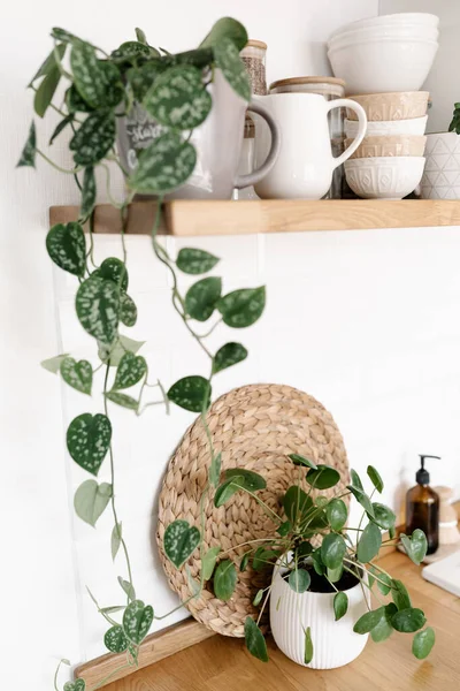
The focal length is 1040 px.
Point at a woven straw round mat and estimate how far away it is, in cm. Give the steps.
Pixel: (243, 518)
Edge pixels: (190, 610), (286, 387)
Apparent size = √((286 - 190)² + (610 - 387)²) = 243 px
Real size ≈ 34.0 cm
Distance = focal length × real size / apparent size = 1040 × 34.0 / 243 = 145.5 cm
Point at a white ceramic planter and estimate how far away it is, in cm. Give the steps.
Pixel: (320, 623)
Edge pixels: (270, 602), (363, 647)
Apparent size = √((363 - 270)² + (647 - 602)²) = 103 px
Real size ≈ 13.7 cm
Distance = focal length × real size / apparent size = 1040 × 13.7 / 103 = 138.3 cm
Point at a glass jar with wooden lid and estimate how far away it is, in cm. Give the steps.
Pixel: (334, 118)
Edge pixels: (308, 77), (349, 195)
Apparent size = √((349 - 308)² + (195 - 77)²) = 125 px
Real size ≈ 15.6 cm
Distance = focal length × real size / apparent size = 1040 × 15.6 / 125 = 129.8 cm
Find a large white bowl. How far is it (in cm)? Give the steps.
Pixel: (384, 65)
Edge pixels: (332, 68), (434, 60)
Apparent size = √((434 - 332)² + (68 - 60)²) = 102 px
Real size ≈ 13.3 cm
Distance = focal length × real size / apparent size = 1040 × 13.3 / 102 = 135.6 cm
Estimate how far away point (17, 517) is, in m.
1.283
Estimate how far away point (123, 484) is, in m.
1.361
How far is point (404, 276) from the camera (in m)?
1.636
